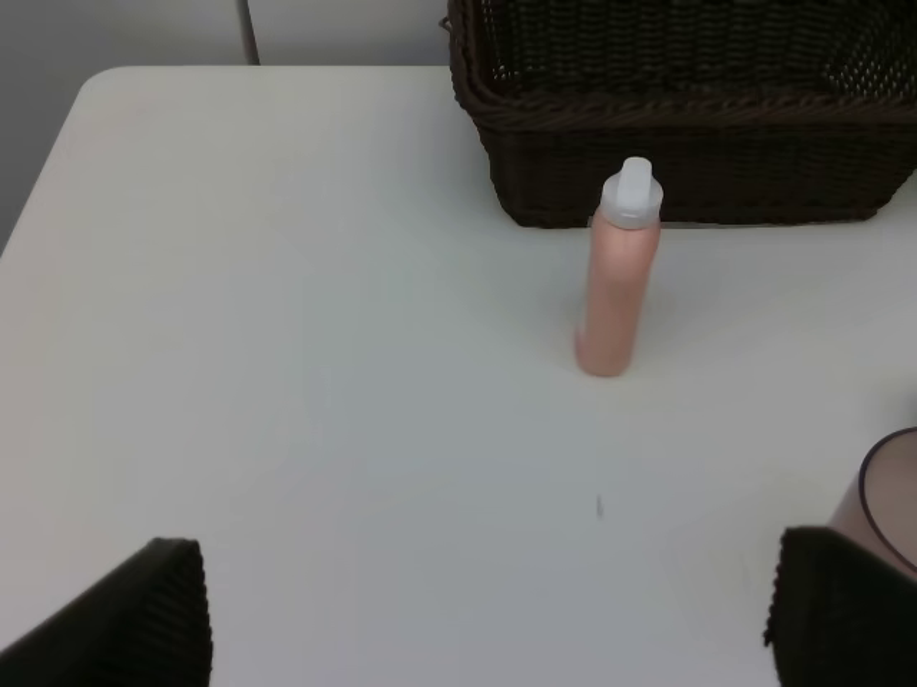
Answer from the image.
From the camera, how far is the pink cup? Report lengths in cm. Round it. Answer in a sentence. The pink cup has a depth from the camera of 32 centimeters.
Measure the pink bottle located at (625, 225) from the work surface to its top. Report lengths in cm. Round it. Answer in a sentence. As it sits, the pink bottle located at (625, 225) is 12 centimeters tall.
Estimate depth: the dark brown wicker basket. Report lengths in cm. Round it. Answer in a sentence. The z-distance from the camera to the dark brown wicker basket is 46 centimeters.
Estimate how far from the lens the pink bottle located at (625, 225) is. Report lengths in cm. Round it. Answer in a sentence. Along the camera's viewing axis, the pink bottle located at (625, 225) is 39 centimeters out.
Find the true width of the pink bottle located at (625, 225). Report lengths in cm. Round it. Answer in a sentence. The pink bottle located at (625, 225) measures 3 centimeters across.
